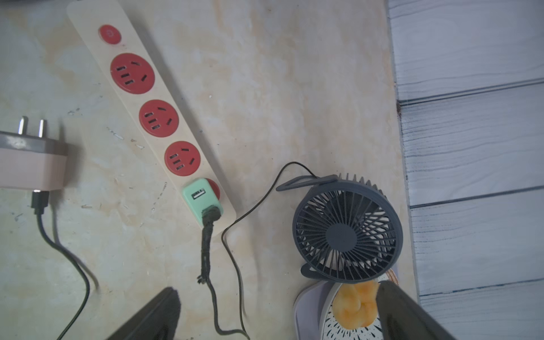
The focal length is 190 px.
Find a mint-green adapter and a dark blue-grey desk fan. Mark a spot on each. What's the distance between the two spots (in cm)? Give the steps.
Mint-green adapter: at (201, 198), depth ≈ 18.0 cm
Dark blue-grey desk fan: at (347, 227), depth ≈ 23.0 cm
Difference across the image ≈ 16.2 cm
Depth difference = 23.0 - 18.0 = 5.0 cm
Straight-line distance = sqrt(difference across the image^2 + depth difference^2) = sqrt(16.2^2 + 5.0^2) = 17.0 cm
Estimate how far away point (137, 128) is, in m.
0.218
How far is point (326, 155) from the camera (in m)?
0.337
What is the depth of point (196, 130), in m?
0.245
